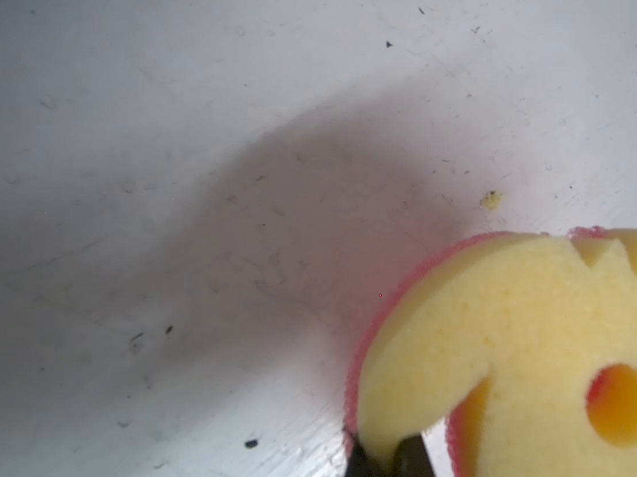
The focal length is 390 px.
Q1. Please compare the surface at <591, 473> and the surface at <535, 189> and say which is nearer to the camera.
A1. The surface at <591, 473>

Q2. What's the distance from my viewpoint to the surface at <43, 127>? Report lengths in metres.
A2. Approximately 0.139 m

Q3. For this image, determine the depth of the surface at <171, 435>. Report lengths in metres.
A3. Approximately 0.147 m

Q4. How far away does the surface at <225, 344> sit from the point where this was shot? Report lengths in metres.
A4. Approximately 0.149 m

Q5. How far does the camera sit from the surface at <184, 71>? Report lengths in metres.
A5. Approximately 0.144 m

Q6. how far apart the surface at <171, 435> and the surface at <535, 189>
Report lengths in metres.
A6. Approximately 0.171 m

Q7. How far is the surface at <106, 386> from where the picture was taken? Report lengths in metres.
A7. Approximately 0.144 m

